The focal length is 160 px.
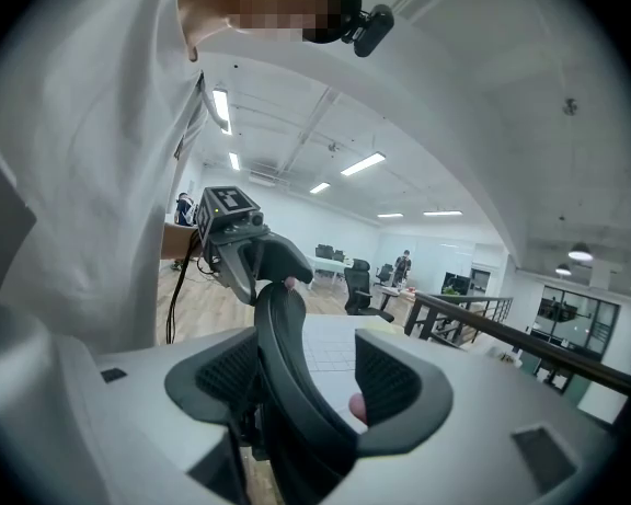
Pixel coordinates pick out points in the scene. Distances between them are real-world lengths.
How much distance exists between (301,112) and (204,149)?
3259mm

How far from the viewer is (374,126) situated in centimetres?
237.9

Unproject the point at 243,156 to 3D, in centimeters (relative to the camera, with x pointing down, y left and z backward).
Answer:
(-277.6, 203.1, -408.9)

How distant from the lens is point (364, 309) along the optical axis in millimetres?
1975

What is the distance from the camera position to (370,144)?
2899mm

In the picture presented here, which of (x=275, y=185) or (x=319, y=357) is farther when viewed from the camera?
(x=275, y=185)

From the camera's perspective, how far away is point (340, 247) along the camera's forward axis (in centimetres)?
561.1

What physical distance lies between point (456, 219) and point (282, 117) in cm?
506.8

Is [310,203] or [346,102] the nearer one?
[346,102]

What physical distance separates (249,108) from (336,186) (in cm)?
371.1

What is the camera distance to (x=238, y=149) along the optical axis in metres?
3.728

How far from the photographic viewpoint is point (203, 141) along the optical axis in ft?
10.531

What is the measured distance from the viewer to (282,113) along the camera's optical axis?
2290 millimetres

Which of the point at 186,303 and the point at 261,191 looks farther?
the point at 261,191

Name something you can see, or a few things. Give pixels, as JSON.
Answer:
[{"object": "backrest", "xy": [283, 332]}]

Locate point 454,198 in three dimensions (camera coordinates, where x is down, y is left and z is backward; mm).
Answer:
(-1537, -4039, -3926)

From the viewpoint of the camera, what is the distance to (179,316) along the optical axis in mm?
1387

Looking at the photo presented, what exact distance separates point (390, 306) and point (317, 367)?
3.593 metres
